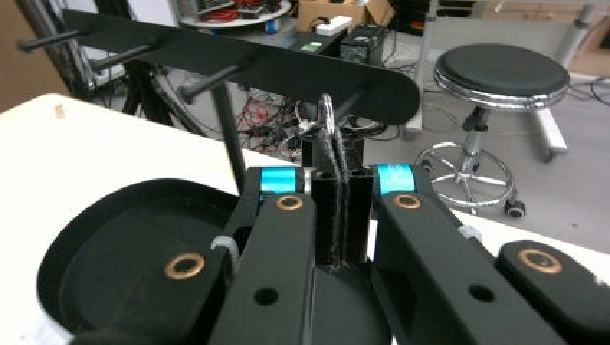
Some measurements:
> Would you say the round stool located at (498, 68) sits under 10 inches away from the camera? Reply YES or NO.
NO
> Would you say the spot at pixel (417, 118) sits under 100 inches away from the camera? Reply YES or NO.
YES
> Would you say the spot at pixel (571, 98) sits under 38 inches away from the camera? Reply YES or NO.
NO
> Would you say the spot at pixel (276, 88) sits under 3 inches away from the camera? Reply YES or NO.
NO
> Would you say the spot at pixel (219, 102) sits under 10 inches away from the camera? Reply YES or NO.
YES
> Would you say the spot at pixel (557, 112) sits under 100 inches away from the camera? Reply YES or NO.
YES
